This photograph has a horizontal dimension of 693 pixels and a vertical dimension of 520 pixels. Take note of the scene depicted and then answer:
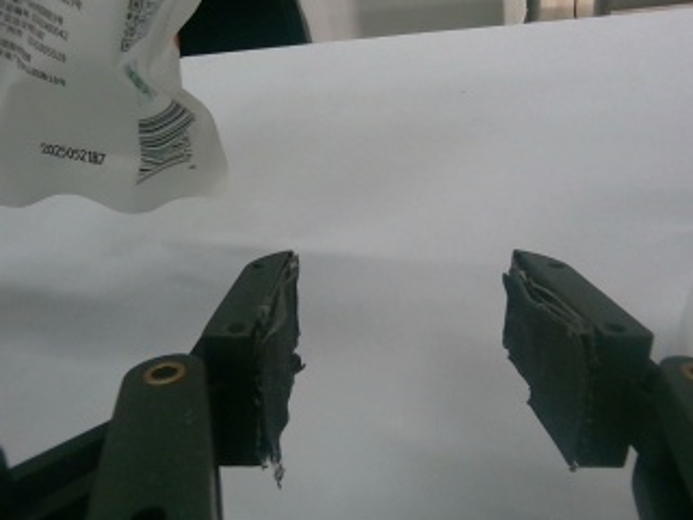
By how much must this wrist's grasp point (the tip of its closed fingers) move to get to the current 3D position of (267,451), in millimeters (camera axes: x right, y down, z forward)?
(-26, 25, -34)

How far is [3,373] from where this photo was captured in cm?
20.4

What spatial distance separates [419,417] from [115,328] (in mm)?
140

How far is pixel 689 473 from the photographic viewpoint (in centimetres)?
5.3

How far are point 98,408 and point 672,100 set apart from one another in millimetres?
312

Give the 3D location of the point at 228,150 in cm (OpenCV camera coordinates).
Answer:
(-8.0, -7.4, 32.2)

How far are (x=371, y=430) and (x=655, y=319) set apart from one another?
3.96 inches

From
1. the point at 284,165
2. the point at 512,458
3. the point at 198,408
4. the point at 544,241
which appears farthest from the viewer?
the point at 284,165

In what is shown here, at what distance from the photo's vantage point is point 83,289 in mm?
237

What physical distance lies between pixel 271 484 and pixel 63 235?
21.6 cm

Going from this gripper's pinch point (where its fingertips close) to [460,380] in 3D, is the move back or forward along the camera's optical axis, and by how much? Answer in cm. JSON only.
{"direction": "forward", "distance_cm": 4.1}

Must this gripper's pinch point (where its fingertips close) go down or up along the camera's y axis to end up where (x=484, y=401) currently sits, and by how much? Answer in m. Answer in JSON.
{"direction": "down", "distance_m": 0.038}

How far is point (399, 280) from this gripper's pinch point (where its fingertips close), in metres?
0.082

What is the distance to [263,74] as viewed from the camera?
425mm

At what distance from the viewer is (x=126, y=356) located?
0.196 meters

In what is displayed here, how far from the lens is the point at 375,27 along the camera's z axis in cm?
164.1

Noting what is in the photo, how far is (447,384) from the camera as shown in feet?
0.500

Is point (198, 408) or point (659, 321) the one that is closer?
point (198, 408)

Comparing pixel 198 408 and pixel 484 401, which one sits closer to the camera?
pixel 198 408

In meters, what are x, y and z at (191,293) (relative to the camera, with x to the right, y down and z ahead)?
(-0.070, 0.015, 0.217)

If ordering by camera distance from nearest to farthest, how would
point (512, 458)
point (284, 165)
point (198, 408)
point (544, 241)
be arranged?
point (198, 408)
point (512, 458)
point (544, 241)
point (284, 165)

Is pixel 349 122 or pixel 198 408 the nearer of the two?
pixel 198 408

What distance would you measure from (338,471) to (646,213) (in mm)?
158

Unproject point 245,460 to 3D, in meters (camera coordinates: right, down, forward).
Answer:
(-0.016, 0.032, 0.077)

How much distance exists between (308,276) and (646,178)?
157 millimetres

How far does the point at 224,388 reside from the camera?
0.075 m

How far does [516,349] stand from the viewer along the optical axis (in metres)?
0.094
